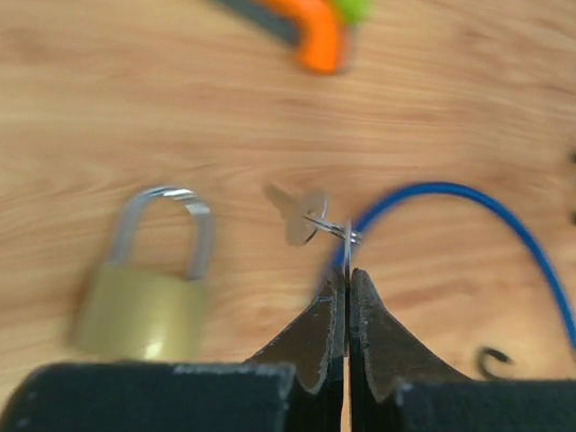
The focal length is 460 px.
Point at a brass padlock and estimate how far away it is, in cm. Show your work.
Location: (144, 306)
Opposite edges: (102, 265), (203, 282)
Apparent span = sqrt((203 - 102)^2 + (282 - 265)^2) = 102 px
Physical span: about 5.9 cm
Depth = focal length * physical span / apparent span = 460 * 5.9 / 102 = 26.6 cm
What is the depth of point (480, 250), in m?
0.479
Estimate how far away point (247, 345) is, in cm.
31.3
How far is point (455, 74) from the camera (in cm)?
52.0
